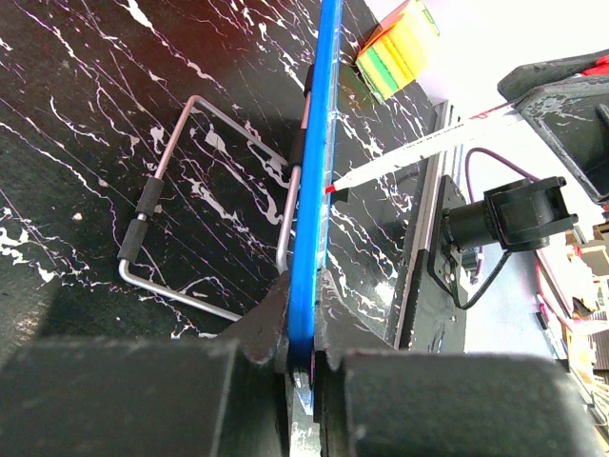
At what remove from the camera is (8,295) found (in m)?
0.182

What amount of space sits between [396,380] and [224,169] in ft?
0.903

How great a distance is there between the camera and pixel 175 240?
0.826 ft

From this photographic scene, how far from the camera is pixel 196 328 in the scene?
0.246 metres

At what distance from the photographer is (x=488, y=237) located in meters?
0.500

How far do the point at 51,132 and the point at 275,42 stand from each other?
0.820ft

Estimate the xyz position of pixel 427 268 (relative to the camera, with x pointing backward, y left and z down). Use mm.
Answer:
(-486, -160, 47)

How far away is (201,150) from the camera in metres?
0.285

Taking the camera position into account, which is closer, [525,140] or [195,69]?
[195,69]

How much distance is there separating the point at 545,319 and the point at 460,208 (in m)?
0.438

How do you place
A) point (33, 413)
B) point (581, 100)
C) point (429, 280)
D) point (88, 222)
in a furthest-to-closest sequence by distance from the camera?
point (429, 280) → point (88, 222) → point (581, 100) → point (33, 413)

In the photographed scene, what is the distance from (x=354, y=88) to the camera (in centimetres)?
47.7

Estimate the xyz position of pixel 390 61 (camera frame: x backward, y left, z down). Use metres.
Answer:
(-0.495, -0.114, -0.229)

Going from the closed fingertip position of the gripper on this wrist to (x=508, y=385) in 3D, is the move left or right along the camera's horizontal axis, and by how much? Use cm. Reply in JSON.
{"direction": "right", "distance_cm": 2.0}

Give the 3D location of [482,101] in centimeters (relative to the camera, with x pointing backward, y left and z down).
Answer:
(-70.7, -34.0, -25.1)

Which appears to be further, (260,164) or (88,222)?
(260,164)

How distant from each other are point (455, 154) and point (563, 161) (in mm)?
509

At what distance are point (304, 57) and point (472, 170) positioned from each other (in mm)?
451

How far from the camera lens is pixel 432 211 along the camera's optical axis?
21.07 inches

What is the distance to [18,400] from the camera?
31mm

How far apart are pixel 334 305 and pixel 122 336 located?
16.0 cm

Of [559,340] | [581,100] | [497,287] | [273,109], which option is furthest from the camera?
[559,340]

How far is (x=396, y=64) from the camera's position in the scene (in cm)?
49.8

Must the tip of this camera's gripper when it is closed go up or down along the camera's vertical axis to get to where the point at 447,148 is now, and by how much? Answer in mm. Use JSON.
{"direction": "up", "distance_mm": 61}

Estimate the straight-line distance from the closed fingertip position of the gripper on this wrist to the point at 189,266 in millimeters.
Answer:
131

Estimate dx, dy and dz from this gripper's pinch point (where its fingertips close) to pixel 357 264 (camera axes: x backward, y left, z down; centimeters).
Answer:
(-23.7, -5.5, 1.4)

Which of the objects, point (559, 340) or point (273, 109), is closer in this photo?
point (273, 109)
